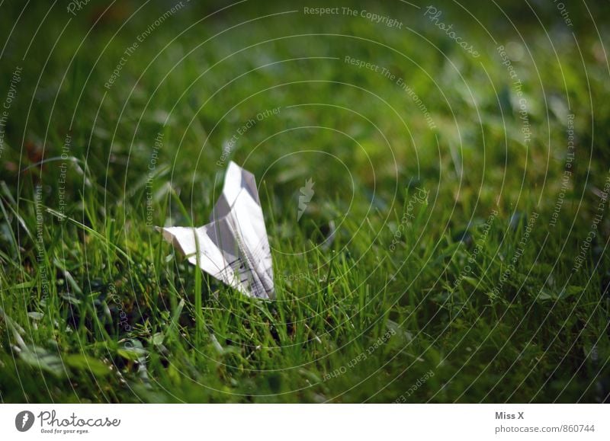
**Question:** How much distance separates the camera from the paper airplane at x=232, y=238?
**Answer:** 1060 mm.

